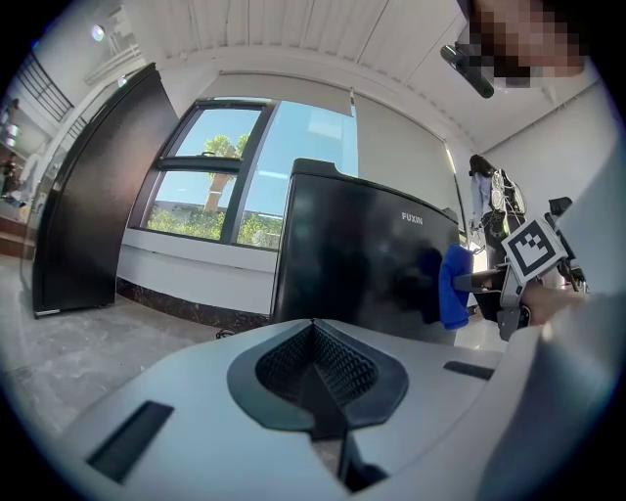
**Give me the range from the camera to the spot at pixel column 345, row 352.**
Around 2.9 inches

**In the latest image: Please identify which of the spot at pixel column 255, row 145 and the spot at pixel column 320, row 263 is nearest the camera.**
The spot at pixel column 320, row 263

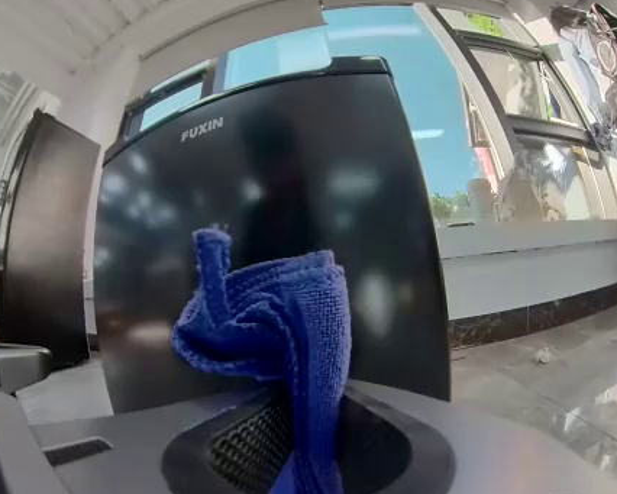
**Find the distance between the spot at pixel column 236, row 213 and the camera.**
Around 7.3 inches

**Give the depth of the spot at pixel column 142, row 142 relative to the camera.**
Around 8.9 inches

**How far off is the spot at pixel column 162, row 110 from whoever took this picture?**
Around 56.5 inches

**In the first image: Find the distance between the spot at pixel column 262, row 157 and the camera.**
Around 42.3 inches

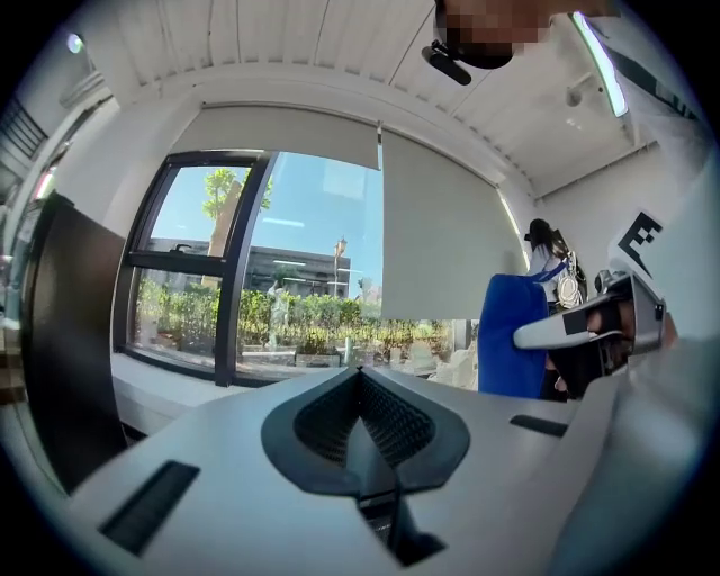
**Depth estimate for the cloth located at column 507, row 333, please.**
Around 5.6 inches

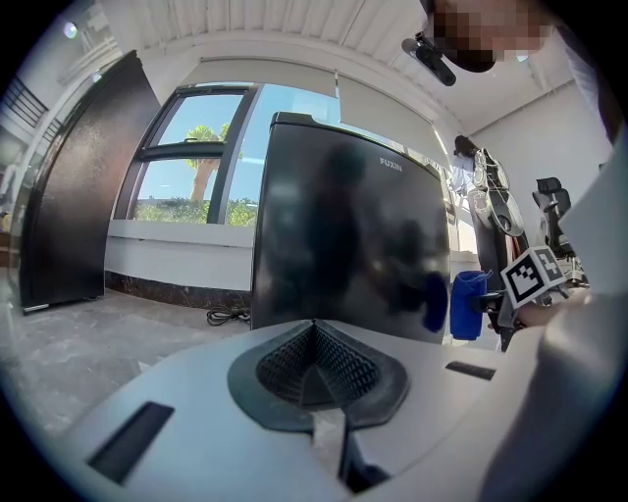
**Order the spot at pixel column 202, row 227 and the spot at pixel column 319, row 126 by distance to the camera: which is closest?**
The spot at pixel column 319, row 126

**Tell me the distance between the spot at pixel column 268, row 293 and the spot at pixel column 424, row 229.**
Around 11.4 inches

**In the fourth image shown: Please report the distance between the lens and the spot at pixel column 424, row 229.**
Around 9.5 inches

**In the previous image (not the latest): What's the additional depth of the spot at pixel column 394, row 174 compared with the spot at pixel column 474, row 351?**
Around 7.6 inches

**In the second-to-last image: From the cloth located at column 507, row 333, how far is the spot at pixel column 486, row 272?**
Around 63.7 inches

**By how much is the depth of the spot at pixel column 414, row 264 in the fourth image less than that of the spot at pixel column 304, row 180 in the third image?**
33.6 inches

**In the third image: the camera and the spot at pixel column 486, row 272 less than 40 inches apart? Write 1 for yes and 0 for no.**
0

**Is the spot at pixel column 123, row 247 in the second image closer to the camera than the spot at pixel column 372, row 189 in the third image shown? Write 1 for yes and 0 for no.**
1

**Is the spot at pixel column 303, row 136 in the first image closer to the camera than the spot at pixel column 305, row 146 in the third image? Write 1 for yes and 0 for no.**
0

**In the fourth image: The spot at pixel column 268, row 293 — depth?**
Around 6.5 inches

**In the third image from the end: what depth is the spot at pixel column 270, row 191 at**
Around 7.3 inches

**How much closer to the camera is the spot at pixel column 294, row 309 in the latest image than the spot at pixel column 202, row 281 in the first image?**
16.5 inches

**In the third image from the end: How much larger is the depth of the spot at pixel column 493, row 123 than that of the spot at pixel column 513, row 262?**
Around 14.4 inches

